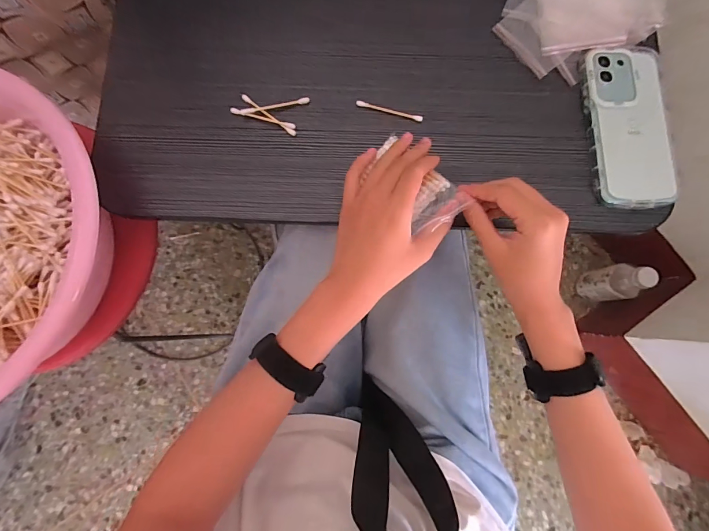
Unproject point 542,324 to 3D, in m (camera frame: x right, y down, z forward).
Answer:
(0.155, 0.049, 0.300)

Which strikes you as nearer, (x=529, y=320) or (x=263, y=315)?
(x=529, y=320)

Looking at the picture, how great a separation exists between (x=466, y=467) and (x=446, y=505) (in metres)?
0.073

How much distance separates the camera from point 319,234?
14.85 inches

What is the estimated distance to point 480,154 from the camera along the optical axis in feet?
1.253

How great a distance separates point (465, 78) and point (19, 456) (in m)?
1.119

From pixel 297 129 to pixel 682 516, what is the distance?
3.546 ft

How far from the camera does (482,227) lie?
310 mm

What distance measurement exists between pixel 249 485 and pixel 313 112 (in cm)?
37.3

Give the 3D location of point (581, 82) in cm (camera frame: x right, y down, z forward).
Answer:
(23.4, -18.9, 37.5)

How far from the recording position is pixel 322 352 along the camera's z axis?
29.9 cm

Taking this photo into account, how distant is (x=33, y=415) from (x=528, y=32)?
114.1cm

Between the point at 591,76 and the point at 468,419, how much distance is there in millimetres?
376

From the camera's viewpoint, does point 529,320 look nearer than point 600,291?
Yes

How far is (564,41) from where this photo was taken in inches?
14.64

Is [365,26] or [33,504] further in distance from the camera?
[33,504]

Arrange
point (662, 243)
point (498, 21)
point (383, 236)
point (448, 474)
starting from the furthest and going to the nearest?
point (662, 243) → point (498, 21) → point (448, 474) → point (383, 236)

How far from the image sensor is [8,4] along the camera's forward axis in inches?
18.06

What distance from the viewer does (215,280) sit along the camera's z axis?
853 mm

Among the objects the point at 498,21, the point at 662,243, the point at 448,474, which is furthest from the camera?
the point at 662,243

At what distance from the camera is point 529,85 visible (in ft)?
1.265

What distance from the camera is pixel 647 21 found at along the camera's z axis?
1.214ft

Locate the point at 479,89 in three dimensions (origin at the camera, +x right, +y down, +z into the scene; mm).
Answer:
(134, -189, 390)
